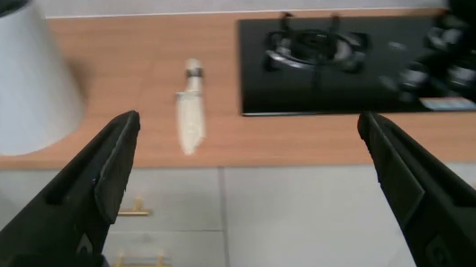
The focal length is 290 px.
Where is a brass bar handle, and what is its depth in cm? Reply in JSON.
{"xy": [137, 211], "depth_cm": 52.3}
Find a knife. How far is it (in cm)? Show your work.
Position in the image: (189, 98)
Opposite edges: (177, 107), (202, 106)
Size in pixels = √((202 − 177)² + (107 − 106)²) = 25 px
Real size ≈ 4.4 cm
Depth = focal length × real size ÷ size in pixels = 290 × 4.4 ÷ 25 = 51.0 cm
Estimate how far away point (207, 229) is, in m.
0.59
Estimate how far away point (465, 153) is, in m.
0.44
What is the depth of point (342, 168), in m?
0.44
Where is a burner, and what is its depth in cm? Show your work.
Position in the image: (308, 49)
Opposite edges: (266, 39), (367, 45)
Size in pixels = √((367 − 266)² + (45 − 39)²) = 101 px
Real size ≈ 22.9 cm
Depth = focal length × real size ÷ size in pixels = 290 × 22.9 ÷ 101 = 65.8 cm
